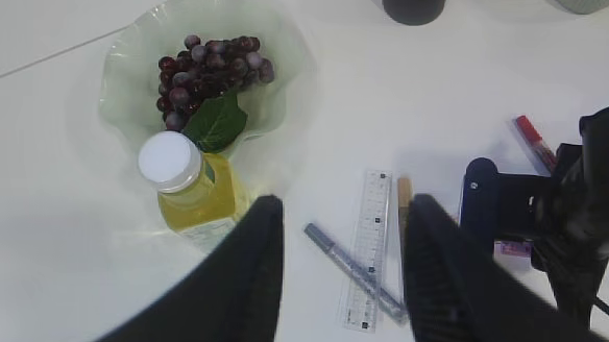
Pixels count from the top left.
Distance from the claw tips to the silver glue pen near (349, 263) is estimated at 40.8 cm.
The off-center distance of the bottle near (189, 191) from the gripper centerline is 11.0 cm to the left.
Depth-wise, along the approach, the bottle near (189, 191) lies in front of the fingers by 22.2 cm.
